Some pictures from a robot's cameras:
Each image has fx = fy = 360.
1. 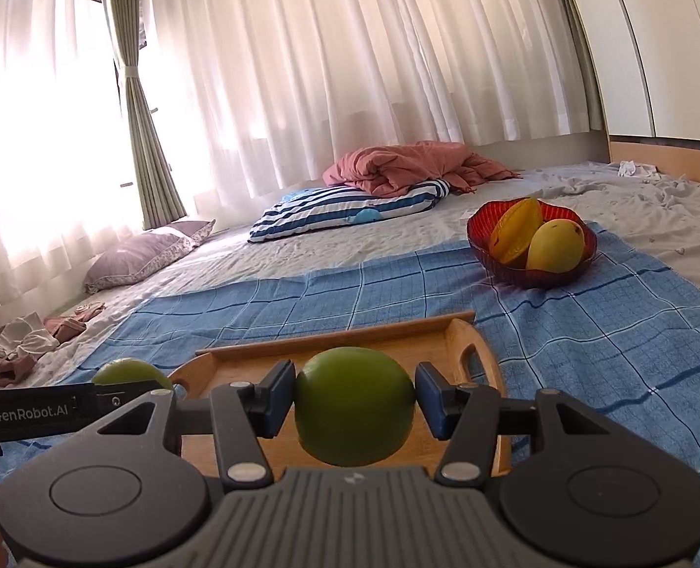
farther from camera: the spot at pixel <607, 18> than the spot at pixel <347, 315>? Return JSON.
{"value": true}
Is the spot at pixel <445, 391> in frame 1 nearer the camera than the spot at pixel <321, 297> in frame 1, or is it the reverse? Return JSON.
{"value": "spot at pixel <445, 391> in frame 1"}
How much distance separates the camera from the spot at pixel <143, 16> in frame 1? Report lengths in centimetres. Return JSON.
{"value_cm": 142.3}
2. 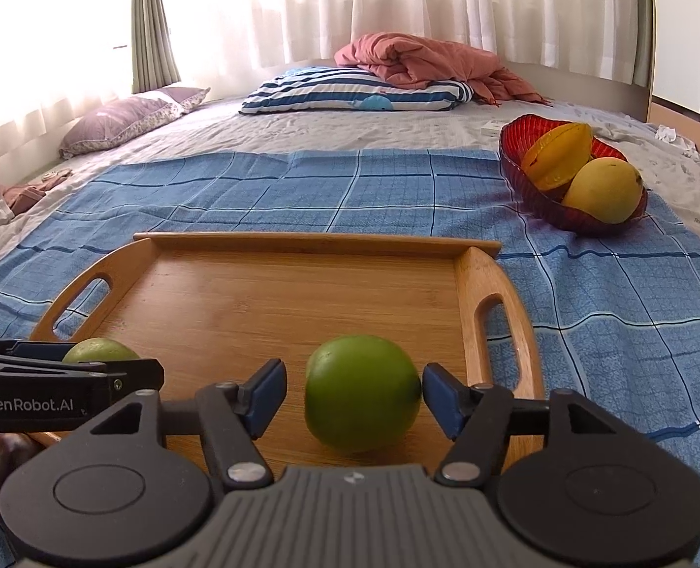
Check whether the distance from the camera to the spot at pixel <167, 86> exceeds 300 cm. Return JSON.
{"value": false}
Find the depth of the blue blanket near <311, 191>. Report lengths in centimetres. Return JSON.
{"value_cm": 46.4}
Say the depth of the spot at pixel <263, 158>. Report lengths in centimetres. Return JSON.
{"value_cm": 57.1}
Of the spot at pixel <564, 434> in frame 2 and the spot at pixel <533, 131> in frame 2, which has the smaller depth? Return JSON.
{"value": "spot at pixel <564, 434> in frame 2"}
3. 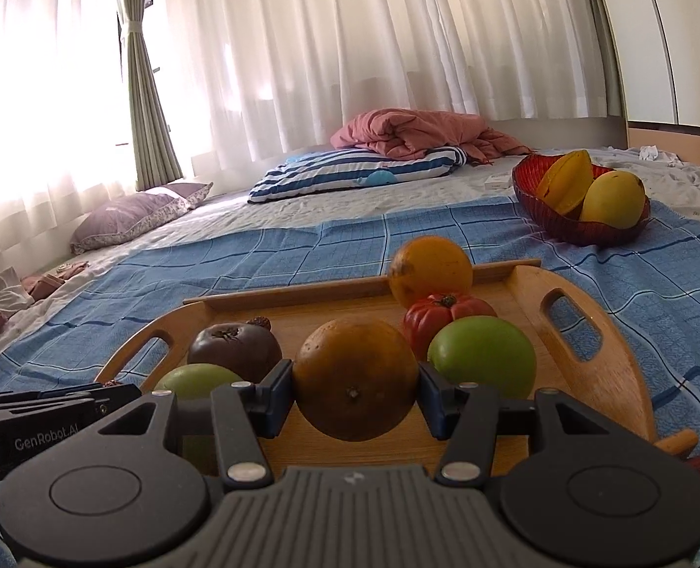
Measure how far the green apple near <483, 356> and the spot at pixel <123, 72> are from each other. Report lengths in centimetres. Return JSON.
{"value_cm": 197.0}
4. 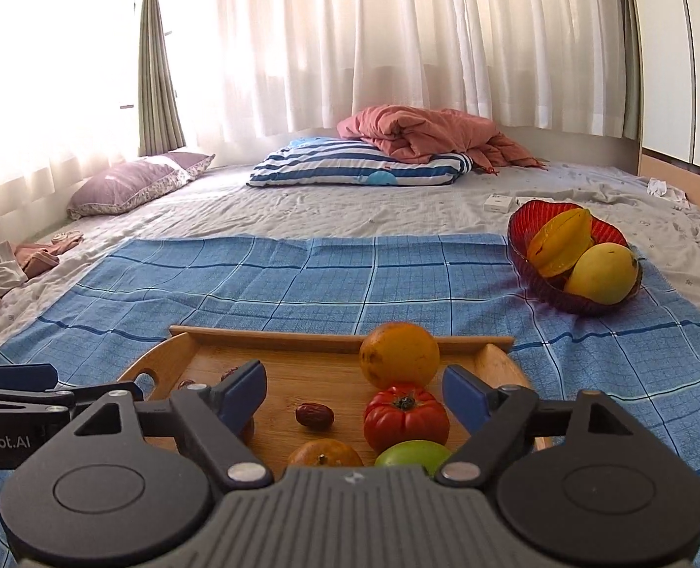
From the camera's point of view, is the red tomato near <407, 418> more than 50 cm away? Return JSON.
{"value": false}
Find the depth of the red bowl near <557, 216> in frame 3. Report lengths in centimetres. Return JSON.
{"value_cm": 40.1}
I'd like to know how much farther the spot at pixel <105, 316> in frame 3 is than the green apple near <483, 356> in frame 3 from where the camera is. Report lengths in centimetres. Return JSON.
{"value_cm": 27.5}
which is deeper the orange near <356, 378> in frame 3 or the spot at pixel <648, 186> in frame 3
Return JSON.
{"value": "spot at pixel <648, 186> in frame 3"}
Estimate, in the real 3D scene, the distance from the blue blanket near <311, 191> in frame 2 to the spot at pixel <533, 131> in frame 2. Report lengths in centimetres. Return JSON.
{"value_cm": 32.4}
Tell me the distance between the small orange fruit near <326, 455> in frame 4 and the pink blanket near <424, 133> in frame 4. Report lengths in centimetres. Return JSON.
{"value_cm": 100.9}
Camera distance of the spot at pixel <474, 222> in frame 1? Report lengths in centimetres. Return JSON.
{"value_cm": 60.0}
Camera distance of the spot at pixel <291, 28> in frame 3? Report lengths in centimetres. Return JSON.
{"value_cm": 138.4}
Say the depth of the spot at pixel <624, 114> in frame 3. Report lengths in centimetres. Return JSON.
{"value_cm": 120.2}
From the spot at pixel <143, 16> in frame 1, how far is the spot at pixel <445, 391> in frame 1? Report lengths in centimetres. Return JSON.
{"value_cm": 237.2}
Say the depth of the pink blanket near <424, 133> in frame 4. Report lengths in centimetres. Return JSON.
{"value_cm": 101.6}
